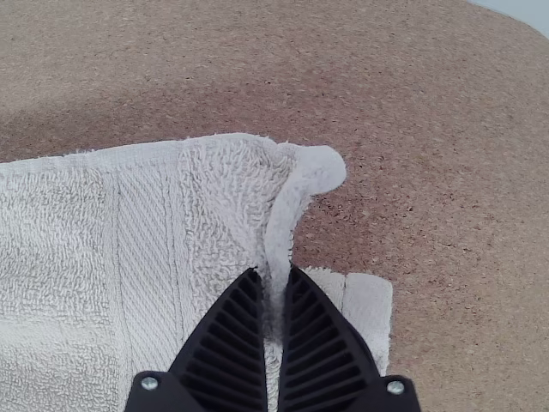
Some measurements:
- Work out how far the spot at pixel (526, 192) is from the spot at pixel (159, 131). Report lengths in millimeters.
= 151
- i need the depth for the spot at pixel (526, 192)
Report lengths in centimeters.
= 17.3
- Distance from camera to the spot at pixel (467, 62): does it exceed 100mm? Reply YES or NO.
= YES
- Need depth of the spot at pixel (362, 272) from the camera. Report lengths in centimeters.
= 16.7
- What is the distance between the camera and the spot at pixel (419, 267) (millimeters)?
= 168
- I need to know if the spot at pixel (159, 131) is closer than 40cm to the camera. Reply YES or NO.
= YES
